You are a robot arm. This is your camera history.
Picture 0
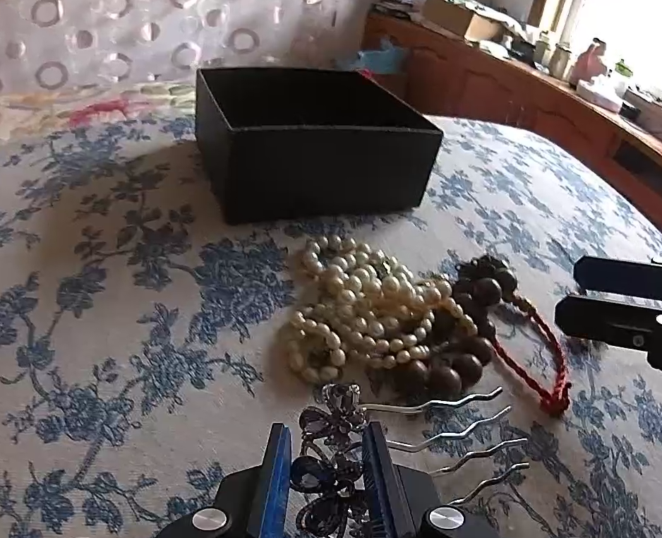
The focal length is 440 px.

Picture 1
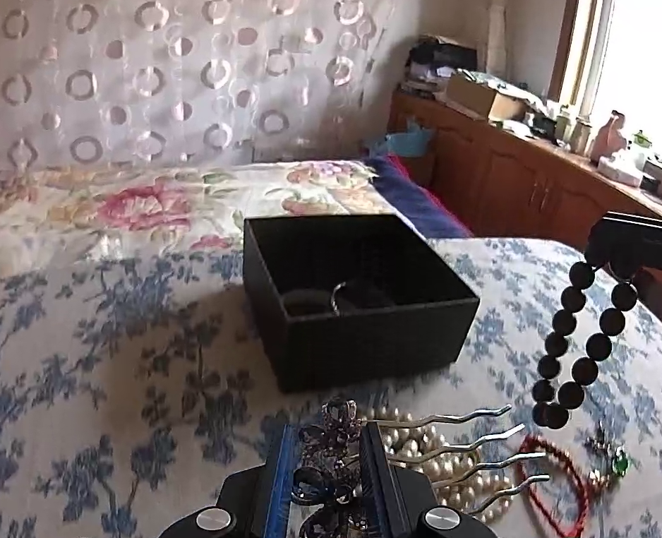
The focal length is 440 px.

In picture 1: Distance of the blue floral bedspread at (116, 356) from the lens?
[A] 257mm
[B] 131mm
A
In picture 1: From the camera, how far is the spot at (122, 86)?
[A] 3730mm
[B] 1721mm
B
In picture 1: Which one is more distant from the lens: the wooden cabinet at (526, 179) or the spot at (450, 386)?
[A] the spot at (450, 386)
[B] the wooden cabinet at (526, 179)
B
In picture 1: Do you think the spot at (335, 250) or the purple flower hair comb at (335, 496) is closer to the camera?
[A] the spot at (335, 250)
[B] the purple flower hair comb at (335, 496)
B
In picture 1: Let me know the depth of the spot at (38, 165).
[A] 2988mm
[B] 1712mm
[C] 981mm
B
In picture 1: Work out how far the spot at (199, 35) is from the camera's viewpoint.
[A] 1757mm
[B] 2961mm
A
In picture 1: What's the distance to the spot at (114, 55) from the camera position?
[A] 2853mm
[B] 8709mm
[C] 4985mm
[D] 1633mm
D
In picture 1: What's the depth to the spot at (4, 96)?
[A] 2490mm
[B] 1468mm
B
